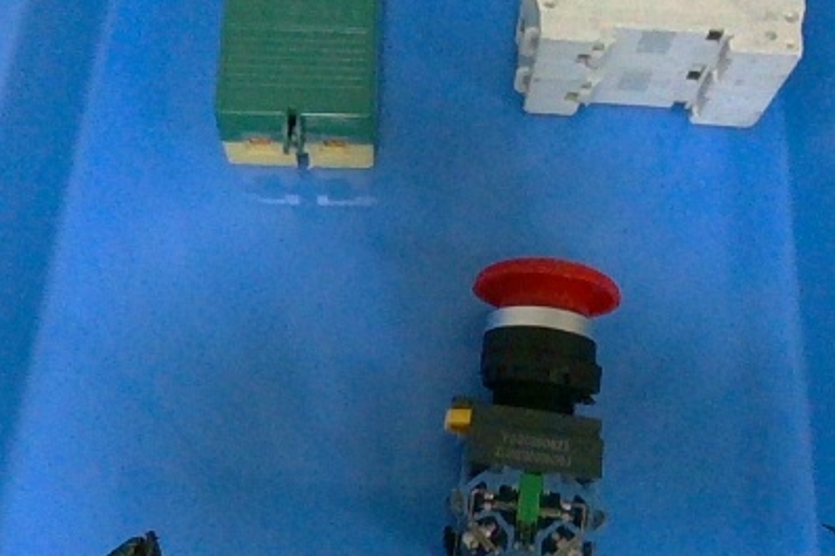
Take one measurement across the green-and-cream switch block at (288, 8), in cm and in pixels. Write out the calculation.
True span ≈ 4.3 cm
Edge pixels: (226, 6), (381, 12)
Apparent span = √((381 − 226)² + (12 − 6)²) = 155 px
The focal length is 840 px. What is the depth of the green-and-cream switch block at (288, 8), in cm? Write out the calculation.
Depth = focal length × true span ÷ apparent span = 840 × 4.3 ÷ 155 = 23.3 cm
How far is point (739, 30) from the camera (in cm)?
22.7
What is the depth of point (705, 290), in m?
0.24
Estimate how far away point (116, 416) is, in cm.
22.7
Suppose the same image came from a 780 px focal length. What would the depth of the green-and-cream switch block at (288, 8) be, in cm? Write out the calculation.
Depth = focal length × true span ÷ apparent span = 780 × 4.3 ÷ 155 = 21.6 cm
